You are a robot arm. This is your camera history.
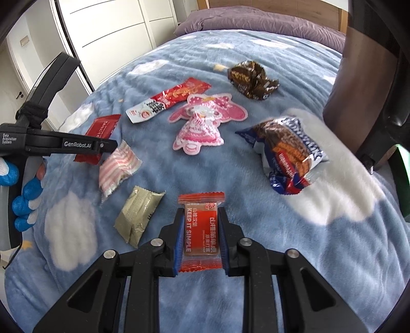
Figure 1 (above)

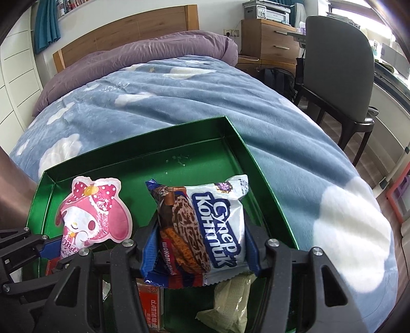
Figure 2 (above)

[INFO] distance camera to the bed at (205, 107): 0.242 m.
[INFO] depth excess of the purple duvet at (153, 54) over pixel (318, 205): 0.589 m.
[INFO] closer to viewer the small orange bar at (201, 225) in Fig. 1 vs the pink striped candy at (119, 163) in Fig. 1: The small orange bar.
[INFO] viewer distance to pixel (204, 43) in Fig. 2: 0.734 m.
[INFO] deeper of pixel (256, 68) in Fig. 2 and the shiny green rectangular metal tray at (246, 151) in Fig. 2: Pixel (256, 68) in Fig. 2.
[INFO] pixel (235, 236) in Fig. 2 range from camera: 0.085 m.
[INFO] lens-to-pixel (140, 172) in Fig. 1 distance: 0.169 m.
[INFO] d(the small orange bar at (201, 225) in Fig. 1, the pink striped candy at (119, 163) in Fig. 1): 0.121 m.
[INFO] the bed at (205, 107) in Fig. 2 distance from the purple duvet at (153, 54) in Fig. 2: 0.803 m.
